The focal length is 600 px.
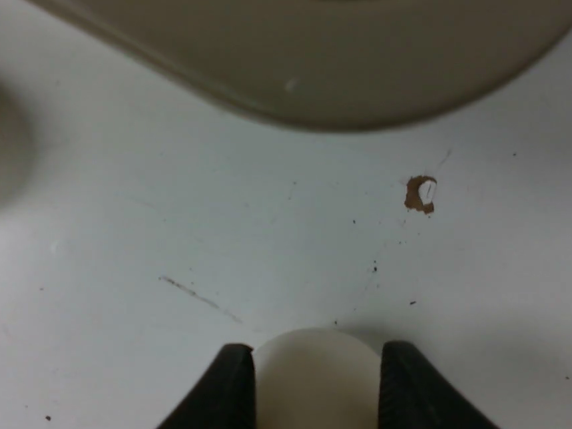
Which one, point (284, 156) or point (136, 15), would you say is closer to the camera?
point (136, 15)

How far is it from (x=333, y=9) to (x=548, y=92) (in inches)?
4.44

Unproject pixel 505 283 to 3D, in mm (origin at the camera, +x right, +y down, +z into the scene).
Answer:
(57, 18, 157)

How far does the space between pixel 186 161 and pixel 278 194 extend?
25mm

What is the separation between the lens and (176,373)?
0.155 m

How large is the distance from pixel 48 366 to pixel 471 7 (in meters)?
0.134

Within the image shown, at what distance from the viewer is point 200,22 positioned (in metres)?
0.065

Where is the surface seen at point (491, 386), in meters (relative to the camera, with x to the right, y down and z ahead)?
(0.054, 0.045, 0.157)

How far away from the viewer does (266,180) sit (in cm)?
15.6

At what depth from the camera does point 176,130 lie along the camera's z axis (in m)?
0.156

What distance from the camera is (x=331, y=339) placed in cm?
15.2

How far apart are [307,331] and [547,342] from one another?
63 millimetres

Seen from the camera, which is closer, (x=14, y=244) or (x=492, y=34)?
(x=492, y=34)

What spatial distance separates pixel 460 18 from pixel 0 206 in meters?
0.128

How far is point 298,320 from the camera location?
156 millimetres

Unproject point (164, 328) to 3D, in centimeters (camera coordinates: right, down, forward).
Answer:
(-3.1, 2.9, 15.5)

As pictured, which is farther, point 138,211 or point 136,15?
point 138,211

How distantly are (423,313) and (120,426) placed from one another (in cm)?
8.3

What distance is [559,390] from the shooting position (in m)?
0.157

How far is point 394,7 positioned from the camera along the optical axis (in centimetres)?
6.6

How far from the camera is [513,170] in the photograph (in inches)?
6.21
